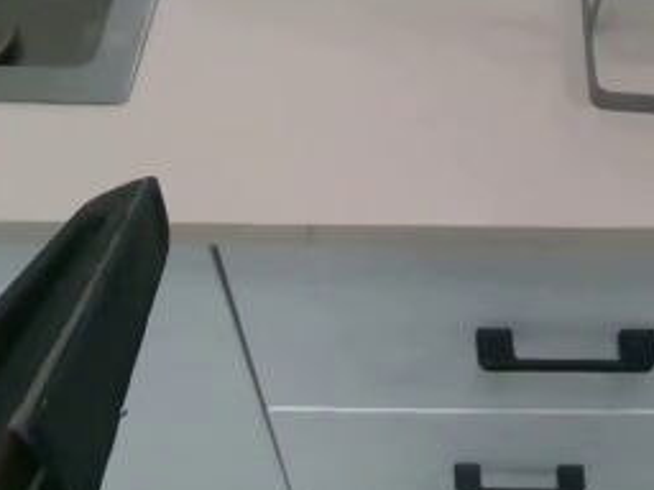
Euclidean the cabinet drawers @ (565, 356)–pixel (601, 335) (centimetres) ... 3
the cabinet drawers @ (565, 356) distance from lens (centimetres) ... 48
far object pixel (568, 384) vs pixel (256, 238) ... pixel (568, 384)
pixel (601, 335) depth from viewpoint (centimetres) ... 46
